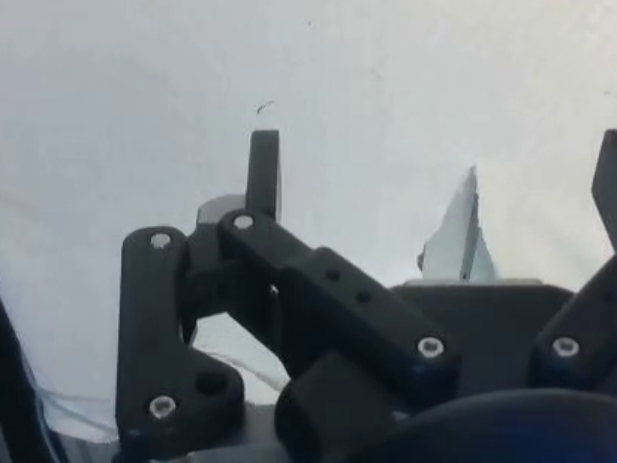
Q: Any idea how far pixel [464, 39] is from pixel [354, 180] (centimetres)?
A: Estimated: 13.5 cm.
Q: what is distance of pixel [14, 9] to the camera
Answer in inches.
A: The depth is 22.1 in.
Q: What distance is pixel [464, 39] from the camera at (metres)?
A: About 0.570 m.
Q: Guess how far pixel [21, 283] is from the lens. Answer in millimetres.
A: 748 mm or so.
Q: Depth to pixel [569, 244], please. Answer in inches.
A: Somewhere near 27.5 in.
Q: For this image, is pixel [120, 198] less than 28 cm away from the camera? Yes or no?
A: no
